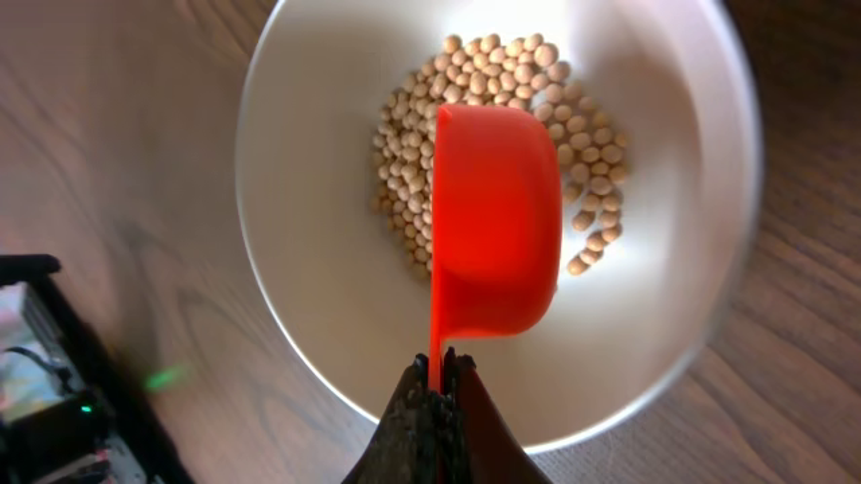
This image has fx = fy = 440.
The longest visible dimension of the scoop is 5.3 centimeters.
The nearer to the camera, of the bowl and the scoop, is the scoop.
